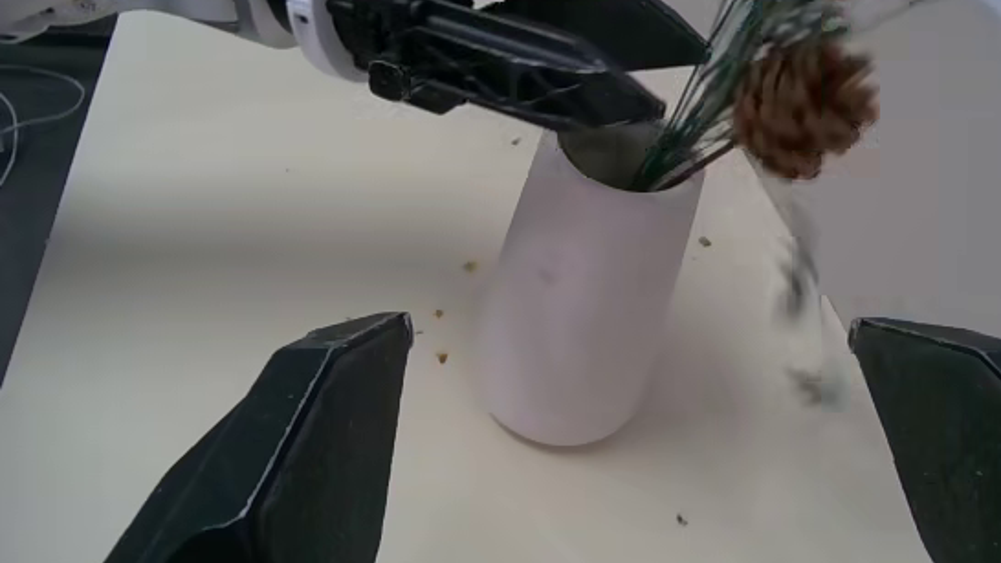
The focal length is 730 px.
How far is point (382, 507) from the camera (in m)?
0.090
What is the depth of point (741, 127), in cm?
22.5
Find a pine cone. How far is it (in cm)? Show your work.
Pixel: (803, 105)
Edge pixels: (756, 154), (850, 53)
Size in the image = √((850 - 756)² + (154 - 53)²) = 138 px
Physical size ≈ 3.9 cm
Distance = focal length × physical size / size in the image = 730 × 3.9 / 138 = 20.6 cm
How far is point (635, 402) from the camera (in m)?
0.328
